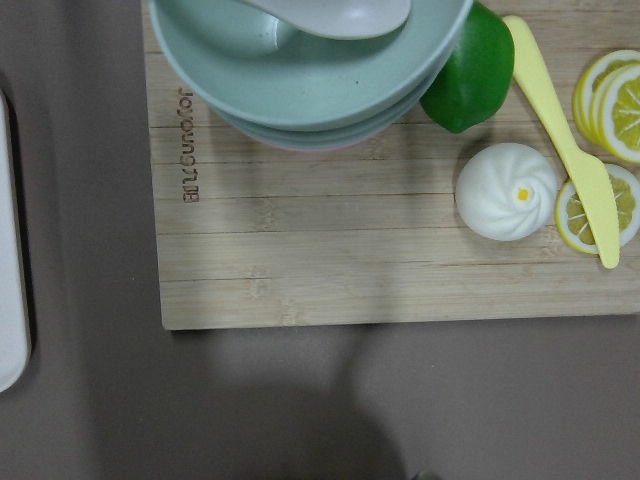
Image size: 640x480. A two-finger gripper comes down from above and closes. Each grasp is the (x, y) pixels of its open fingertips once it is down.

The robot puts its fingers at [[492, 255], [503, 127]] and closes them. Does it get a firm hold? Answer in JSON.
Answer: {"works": true}

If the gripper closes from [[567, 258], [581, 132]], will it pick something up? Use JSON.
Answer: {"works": false, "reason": "misses"}

